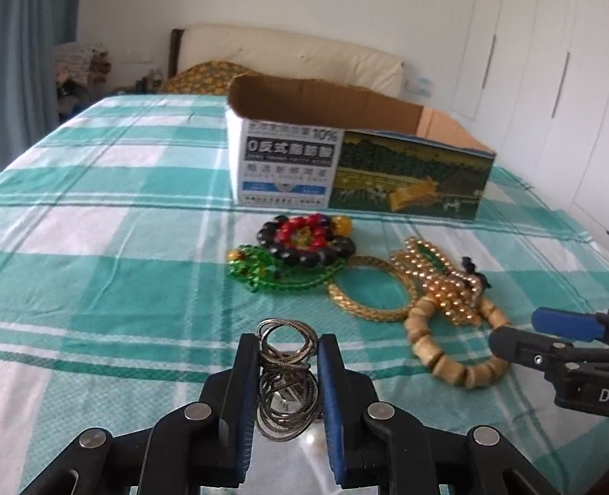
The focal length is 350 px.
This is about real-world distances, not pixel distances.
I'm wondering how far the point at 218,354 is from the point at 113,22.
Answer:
109.9 inches
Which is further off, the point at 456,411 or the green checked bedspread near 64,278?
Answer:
the green checked bedspread near 64,278
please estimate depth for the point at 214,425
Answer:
2.8 inches
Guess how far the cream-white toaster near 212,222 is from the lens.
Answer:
I can't find the cream-white toaster in this picture.
